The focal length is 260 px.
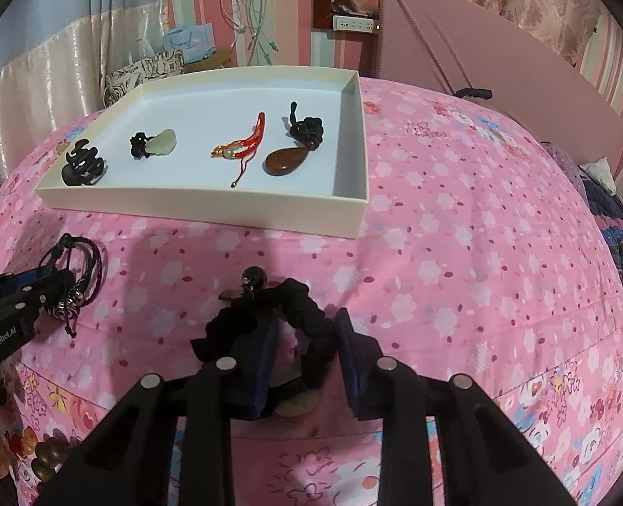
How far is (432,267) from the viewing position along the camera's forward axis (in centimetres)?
14.2

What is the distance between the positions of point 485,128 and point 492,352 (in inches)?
11.33

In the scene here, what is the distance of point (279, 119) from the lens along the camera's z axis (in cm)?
23.5

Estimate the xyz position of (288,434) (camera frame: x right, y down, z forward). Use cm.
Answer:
(-1.0, 8.1, 9.3)

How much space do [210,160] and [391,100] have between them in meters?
0.22

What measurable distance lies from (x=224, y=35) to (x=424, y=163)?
962 mm

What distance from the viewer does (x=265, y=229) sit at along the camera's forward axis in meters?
0.16

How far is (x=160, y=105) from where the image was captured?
0.27m

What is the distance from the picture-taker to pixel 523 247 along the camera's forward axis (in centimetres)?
15.0

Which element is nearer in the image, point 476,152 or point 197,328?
point 197,328

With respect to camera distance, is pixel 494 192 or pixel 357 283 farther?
pixel 494 192

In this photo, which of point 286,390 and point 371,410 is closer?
point 371,410

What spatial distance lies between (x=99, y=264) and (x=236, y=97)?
0.25 metres

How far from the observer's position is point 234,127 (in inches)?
8.87

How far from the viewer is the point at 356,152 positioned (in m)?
0.18

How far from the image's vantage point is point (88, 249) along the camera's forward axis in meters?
0.14

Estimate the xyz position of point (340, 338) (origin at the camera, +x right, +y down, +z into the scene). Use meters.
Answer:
(0.012, 0.036, 0.104)

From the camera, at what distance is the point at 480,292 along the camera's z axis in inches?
5.17

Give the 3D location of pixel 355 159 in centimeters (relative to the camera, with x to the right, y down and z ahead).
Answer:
(3.2, -6.8, 17.8)

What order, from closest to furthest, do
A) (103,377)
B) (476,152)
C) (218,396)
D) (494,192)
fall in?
(218,396), (103,377), (494,192), (476,152)

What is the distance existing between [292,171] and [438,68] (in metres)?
0.87

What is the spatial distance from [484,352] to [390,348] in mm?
58

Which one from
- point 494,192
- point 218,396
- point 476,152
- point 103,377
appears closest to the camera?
point 218,396
